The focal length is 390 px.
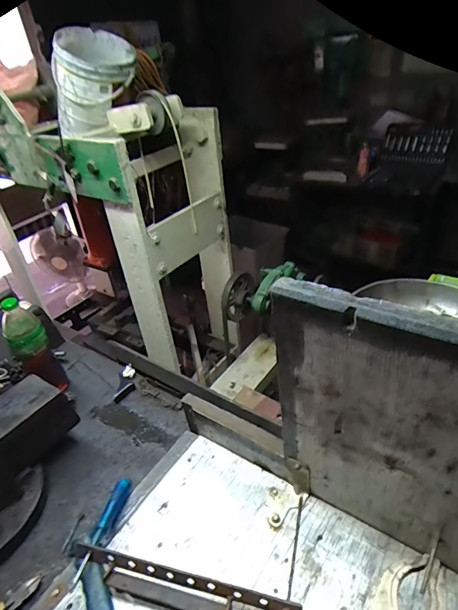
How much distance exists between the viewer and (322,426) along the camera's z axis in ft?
1.731

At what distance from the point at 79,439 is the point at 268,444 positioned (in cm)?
41.3

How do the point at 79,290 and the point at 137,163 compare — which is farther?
the point at 79,290

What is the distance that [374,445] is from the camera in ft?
1.591

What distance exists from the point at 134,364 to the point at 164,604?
1.687 feet

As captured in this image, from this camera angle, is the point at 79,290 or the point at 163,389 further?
the point at 79,290

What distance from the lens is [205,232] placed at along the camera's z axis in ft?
3.376

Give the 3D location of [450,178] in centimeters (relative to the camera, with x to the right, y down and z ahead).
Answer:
(124.5, -71.5, 221.9)

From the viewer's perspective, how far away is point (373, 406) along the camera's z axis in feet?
1.456

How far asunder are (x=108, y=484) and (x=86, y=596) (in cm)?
20.1

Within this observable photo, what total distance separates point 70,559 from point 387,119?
278.1 cm

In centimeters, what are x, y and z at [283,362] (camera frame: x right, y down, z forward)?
(6.9, 7.4, 50.4)

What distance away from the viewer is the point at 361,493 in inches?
22.03

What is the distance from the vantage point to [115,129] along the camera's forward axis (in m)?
0.921

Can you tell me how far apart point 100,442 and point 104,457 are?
46mm

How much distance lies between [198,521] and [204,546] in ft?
0.129

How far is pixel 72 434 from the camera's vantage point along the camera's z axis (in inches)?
32.61

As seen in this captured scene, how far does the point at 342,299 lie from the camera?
1.313 feet

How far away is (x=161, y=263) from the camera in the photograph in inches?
36.47

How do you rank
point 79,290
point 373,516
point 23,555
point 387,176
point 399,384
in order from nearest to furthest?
point 399,384
point 373,516
point 23,555
point 387,176
point 79,290

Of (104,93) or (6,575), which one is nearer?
(6,575)

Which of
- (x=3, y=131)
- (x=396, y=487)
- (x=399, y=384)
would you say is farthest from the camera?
(x=3, y=131)

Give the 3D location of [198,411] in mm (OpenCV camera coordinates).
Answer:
(-55, 194, 721)
